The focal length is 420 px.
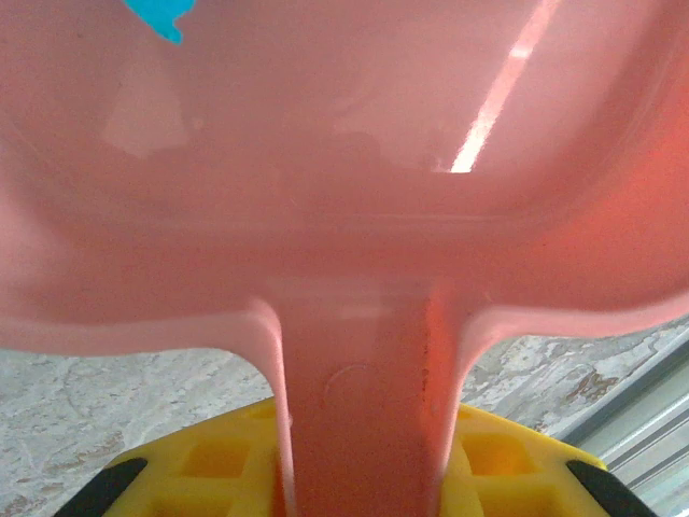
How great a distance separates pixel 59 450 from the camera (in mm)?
144

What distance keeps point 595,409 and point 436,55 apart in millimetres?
183

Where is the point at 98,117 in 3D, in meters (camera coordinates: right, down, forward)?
(-0.050, -0.028, 0.083)

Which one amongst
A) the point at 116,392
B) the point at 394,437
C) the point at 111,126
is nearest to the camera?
the point at 394,437

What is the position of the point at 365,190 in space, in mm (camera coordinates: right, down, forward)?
(4, -16, 97)

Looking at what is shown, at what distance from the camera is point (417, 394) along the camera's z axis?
2.41 inches

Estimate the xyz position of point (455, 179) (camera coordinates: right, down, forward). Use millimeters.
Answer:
(25, -19, 99)

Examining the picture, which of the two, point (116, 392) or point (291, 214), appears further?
point (116, 392)

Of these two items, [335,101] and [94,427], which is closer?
[335,101]

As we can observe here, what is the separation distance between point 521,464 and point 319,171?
6.7cm

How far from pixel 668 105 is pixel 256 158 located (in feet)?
0.305

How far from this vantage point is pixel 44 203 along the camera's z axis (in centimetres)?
8.4

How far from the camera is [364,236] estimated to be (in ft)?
0.315

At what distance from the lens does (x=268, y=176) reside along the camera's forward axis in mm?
92

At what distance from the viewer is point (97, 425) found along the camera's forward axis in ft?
0.455

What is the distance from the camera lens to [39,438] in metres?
0.139

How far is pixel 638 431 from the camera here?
195mm

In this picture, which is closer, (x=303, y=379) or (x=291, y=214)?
(x=303, y=379)

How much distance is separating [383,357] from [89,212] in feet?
0.228

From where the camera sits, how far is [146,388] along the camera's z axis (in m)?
0.131

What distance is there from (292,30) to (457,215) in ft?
0.179

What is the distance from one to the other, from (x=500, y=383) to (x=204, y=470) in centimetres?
11.9

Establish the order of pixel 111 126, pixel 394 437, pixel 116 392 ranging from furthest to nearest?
pixel 116 392
pixel 111 126
pixel 394 437
